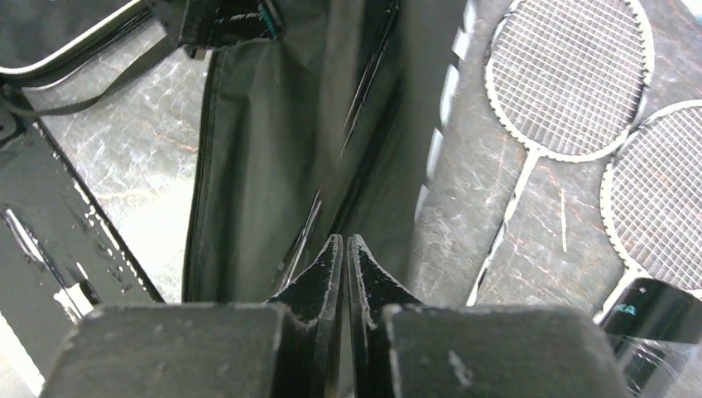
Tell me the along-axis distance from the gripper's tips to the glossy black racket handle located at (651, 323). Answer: about 1.6 inches
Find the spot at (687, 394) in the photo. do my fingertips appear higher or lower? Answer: higher
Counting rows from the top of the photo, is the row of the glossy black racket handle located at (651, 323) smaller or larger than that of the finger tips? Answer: larger
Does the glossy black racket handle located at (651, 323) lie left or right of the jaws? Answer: right
